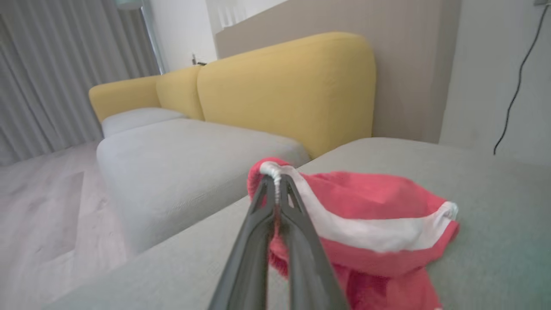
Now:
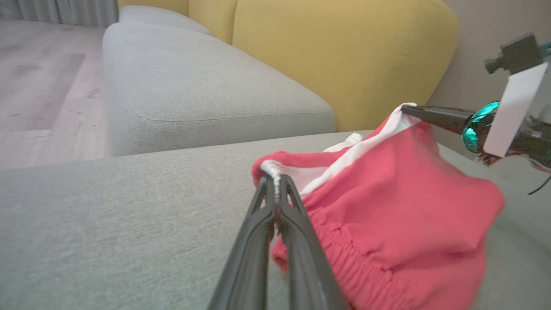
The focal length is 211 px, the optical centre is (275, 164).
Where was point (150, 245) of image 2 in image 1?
[183, 299]
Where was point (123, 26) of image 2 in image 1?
[111, 140]
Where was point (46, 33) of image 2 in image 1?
[43, 165]
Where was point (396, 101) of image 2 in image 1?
[347, 119]
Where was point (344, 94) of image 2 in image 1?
[304, 127]
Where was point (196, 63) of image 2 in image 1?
[179, 152]
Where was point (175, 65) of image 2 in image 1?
[163, 161]
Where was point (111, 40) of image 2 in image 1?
[105, 157]
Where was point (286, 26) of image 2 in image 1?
[240, 91]
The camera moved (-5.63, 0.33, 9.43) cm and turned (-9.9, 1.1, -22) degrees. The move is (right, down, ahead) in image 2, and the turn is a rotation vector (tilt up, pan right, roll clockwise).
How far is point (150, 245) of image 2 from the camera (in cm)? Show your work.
In image 1: (183, 299)
Lens distortion: small
Corrected for the turn = (183, 299) rotated by (9.9, -1.1, 22) degrees = (151, 214)
Shift in y = 214 - 245 = -31 px
Pixels from centre = 214 - 164 = 50 px
Depth = (focal length × move down - pixels from centre × move ahead) / shift = (211 × 0.33 - 50 × 9.43) / (-31) = (69.63 - 471.5) / (-31) = -401.87 / (-31) = 13.0 cm
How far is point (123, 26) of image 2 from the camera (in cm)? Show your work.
In image 1: (111, 140)
Lens distortion: too large to triangulate
Estimated depth ≈ 89.0 cm
